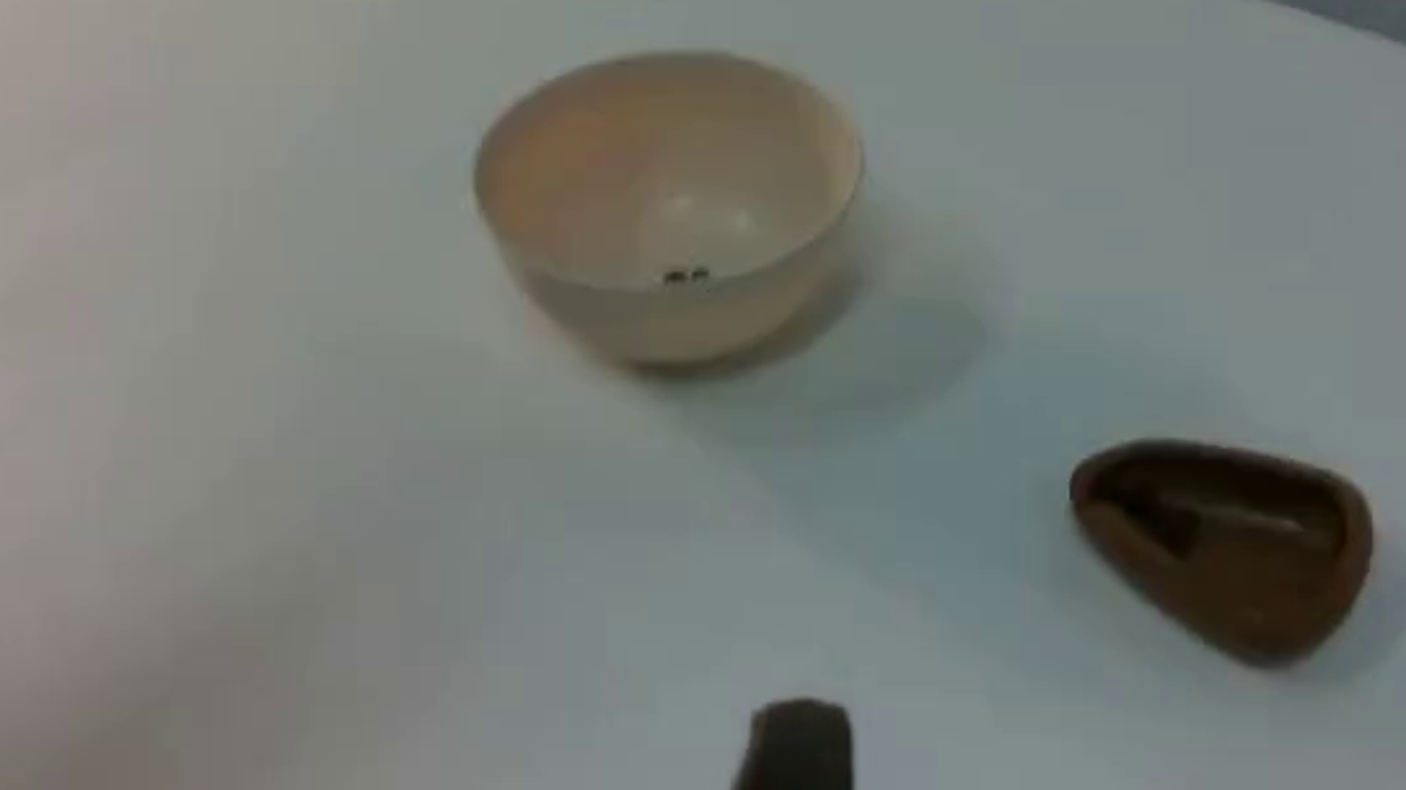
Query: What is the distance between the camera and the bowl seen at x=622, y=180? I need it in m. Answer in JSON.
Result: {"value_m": 0.645}
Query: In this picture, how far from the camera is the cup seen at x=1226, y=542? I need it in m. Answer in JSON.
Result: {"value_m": 0.521}
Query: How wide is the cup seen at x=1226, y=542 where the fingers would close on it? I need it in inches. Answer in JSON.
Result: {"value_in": 3.6}
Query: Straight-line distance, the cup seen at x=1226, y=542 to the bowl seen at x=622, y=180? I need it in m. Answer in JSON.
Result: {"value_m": 0.279}
